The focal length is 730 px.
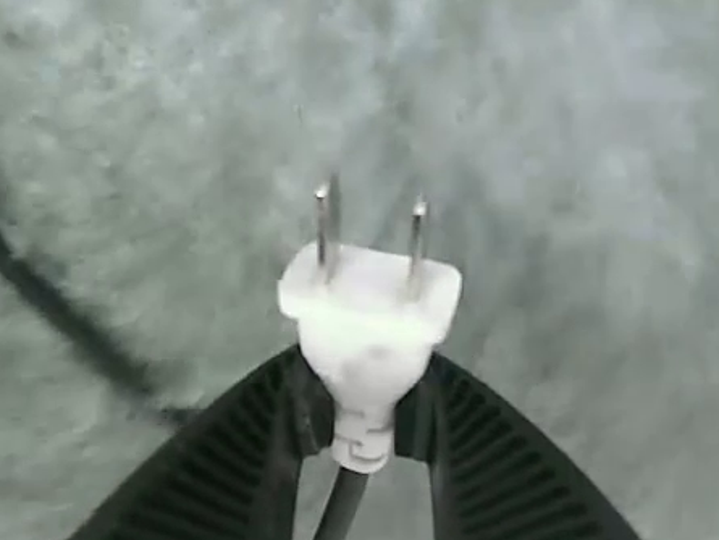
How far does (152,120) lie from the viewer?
13.7 cm

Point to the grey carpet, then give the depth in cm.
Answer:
[653,83], 13.6 cm

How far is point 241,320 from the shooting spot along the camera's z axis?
0.521 ft

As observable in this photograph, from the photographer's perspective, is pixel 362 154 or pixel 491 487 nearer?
pixel 491 487

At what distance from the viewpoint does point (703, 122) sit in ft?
0.458

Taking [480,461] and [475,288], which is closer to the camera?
[480,461]

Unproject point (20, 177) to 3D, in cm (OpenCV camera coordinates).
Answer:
(-6.4, -1.8, 14.1)

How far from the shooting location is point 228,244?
0.150 m

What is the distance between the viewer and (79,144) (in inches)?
5.45

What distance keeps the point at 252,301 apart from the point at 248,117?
4.0cm

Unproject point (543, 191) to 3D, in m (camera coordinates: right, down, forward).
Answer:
(0.037, -0.016, 0.146)

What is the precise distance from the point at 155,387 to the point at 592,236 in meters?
0.100

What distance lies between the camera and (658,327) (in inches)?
6.35

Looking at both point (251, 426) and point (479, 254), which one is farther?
point (479, 254)

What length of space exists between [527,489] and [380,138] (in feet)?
0.236

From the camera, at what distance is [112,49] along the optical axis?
5.13 inches

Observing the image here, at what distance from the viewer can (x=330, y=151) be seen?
14.1cm
